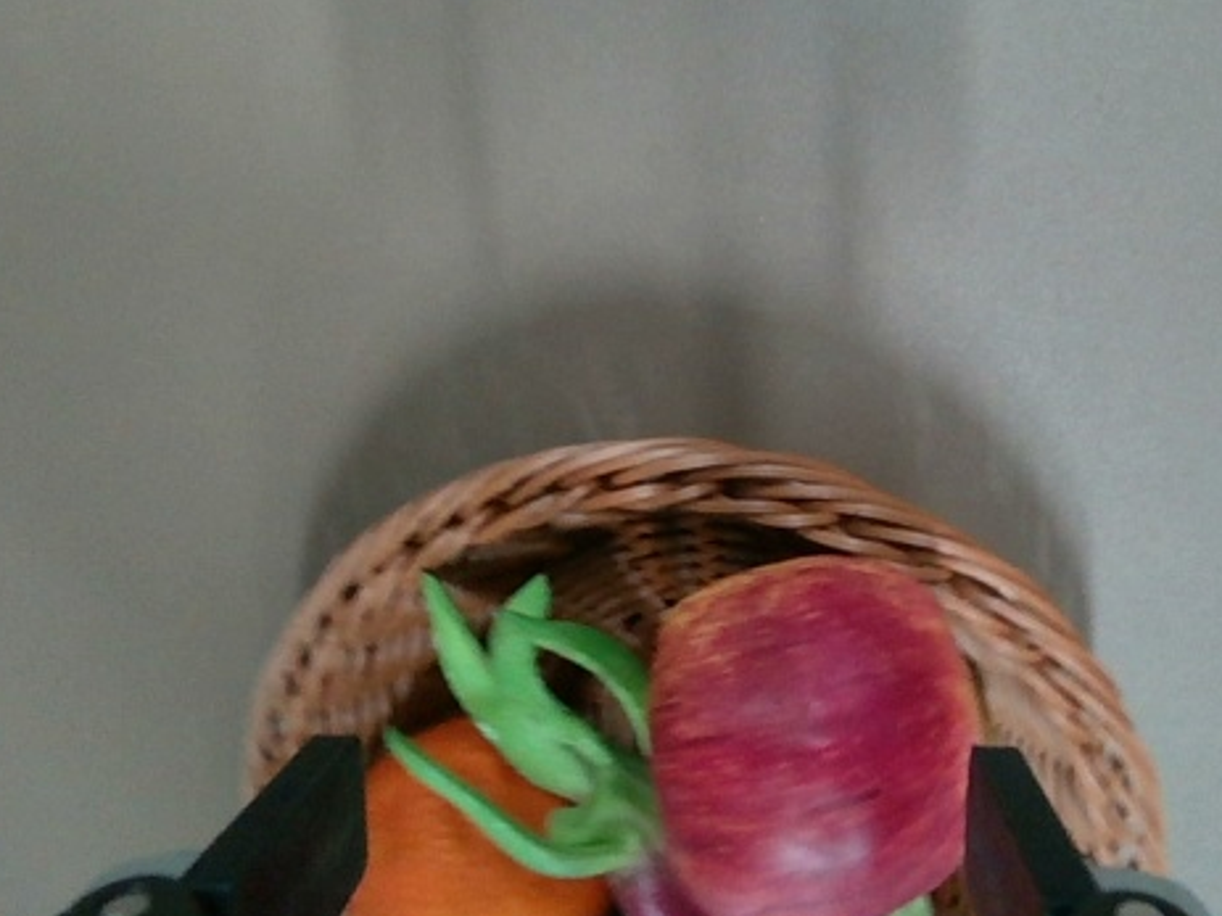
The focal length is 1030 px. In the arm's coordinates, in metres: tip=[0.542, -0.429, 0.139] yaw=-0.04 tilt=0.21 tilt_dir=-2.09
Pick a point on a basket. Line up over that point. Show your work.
Basket: pixel (632, 553)
Going straight down, the gripper lands at: (694, 694)
Gap right in the image ~ -0.025 m
Gap up in the image ~ 0.000 m
Image right, in the arm's axes = (cos(yaw), sin(yaw)) = (cos(-0.04), sin(-0.04)) = (0.999, -0.040)
Image up, in the arm's axes = (-sin(yaw), cos(yaw)) = (0.040, 0.999)
Move = gap right * image right + gap up * image up = -0.025 * (0.999, -0.040) + 0.000 * (0.040, 0.999) = (-0.025, 0.001) m
New position = tip + move = (0.542, -0.429) + (-0.025, 0.001) = (0.517, -0.428) m
Length of the move = sqrt((-0.025)**2 + 0.001**2) = 0.025 m
Lined up before moving (within 0.02 m)? 0.025 >= 0.02, so no
